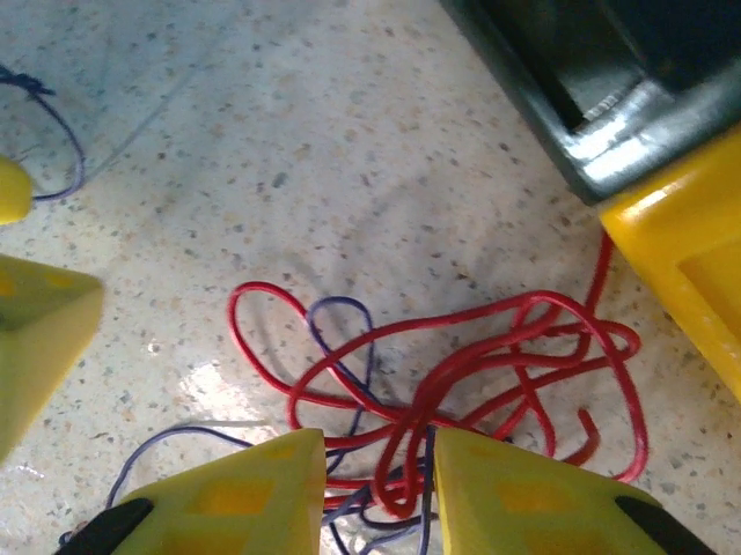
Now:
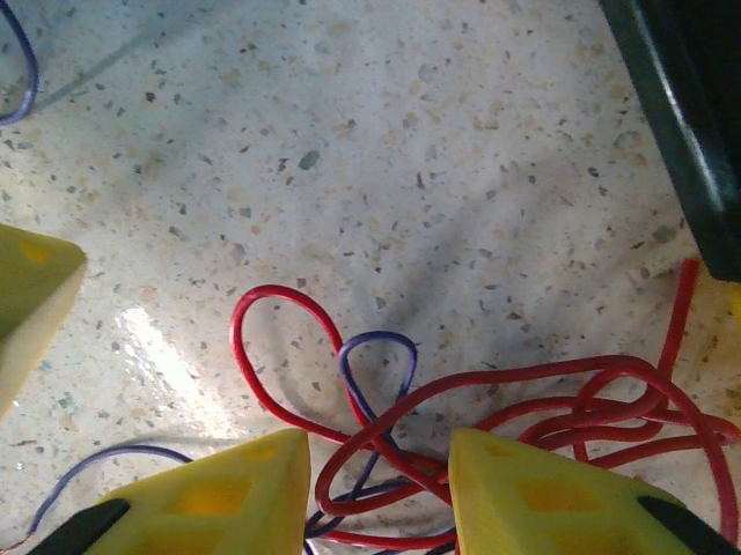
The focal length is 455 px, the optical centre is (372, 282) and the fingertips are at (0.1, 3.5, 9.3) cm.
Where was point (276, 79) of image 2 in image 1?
[248, 125]
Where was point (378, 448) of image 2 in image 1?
[361, 404]
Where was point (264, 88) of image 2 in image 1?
[240, 133]
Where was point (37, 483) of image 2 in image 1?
[111, 468]
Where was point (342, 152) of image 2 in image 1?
[303, 169]
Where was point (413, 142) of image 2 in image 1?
[355, 151]
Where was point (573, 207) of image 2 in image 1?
[492, 178]
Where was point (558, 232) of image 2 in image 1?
[484, 201]
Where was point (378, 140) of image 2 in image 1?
[328, 155]
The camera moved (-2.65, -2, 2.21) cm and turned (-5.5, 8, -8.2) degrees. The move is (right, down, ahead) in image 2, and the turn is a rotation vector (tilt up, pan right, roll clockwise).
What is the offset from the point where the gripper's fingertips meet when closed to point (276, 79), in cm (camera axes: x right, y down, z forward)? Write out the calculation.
In image 1: (248, 125)
Lens distortion: small
Corrected for the turn = (248, 125) rotated by (5.5, -8, 8.2) degrees = (200, 43)
Disparity in x = 200 - 276 = -76 px
Pixels from centre = 200 - 372 = -172 px
Depth = (focal length · move right - pixels from centre · move ahead) / disparity = (455 · (-2.65) - (-172) · 2.21) / (-76) = (-1205.75 - (-380.12)) / (-76) = -825.63 / (-76) = 10.9 cm
Right of the camera = (x - centre x) · depth / focal length = (276 - 372) · 10.9 / 455 = -2.3 cm
Down from the camera = (y - centre y) · depth / focal length = (79 - 282) · 10.9 / 455 = -4.9 cm
Offset = (right, down, depth) - fingertips = (-2.3, -4.9, 10.9) - (0.1, 3.5, 9.3) = (-2.4, -8.4, 1.6) cm
Would the fingertips close on that exact spot? no
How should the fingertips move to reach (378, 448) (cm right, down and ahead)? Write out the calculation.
In image 1: (361, 404)
Lens distortion: small
Corrected for the turn = (361, 404) rotated by (5.5, -8, 8.2) degrees = (284, 353)
Disparity in y = 353 - 448 = -95 px
Pixels from centre = 353 - 282 = 71 px
Depth = (focal length · move down - pixels from centre · move ahead) / disparity = (455 · (-2) - 71 · 2.21) / (-95) = (-910 - 156.91) / (-95) = -1066.91 / (-95) = 11.2 cm
Right of the camera = (x - centre x) · depth / focal length = (378 - 372) · 11.2 / 455 = 0.1 cm
Down from the camera = (y - centre y) · depth / focal length = (448 - 282) · 11.2 / 455 = 4.1 cm
Offset = (right, down, depth) - fingertips = (0.1, 4.1, 11.2) - (0.1, 3.5, 9.3) = (0.0, 0.6, 1.9) cm
Would the fingertips close on that exact spot? maybe
